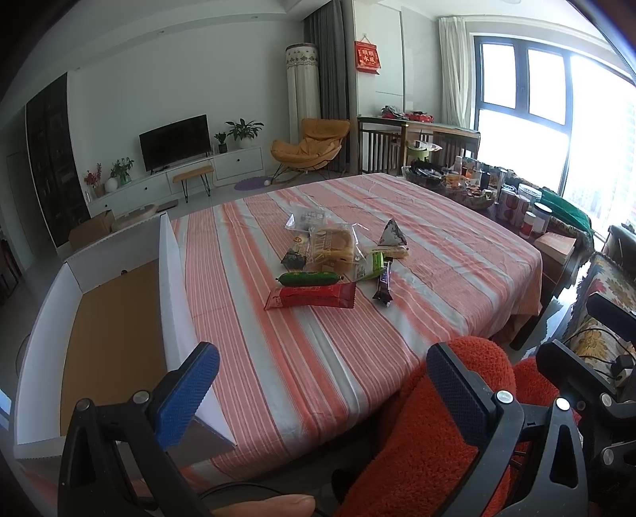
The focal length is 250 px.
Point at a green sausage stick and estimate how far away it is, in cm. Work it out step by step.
Pixel: (297, 278)
Edge pixels: (277, 279), (341, 278)
Span in the image = √((341 - 277)² + (279 - 278)²) = 64 px
Real span ≈ 10.0 cm
Distance = focal length · real span / span in the image = 250 · 10.0 / 64 = 39.1 cm
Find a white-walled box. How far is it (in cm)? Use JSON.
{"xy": [113, 323], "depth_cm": 31.5}
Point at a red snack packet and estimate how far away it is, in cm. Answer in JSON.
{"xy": [338, 295], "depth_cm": 32.4}
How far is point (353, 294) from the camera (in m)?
0.33
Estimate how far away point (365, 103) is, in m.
2.17
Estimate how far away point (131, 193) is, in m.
2.09
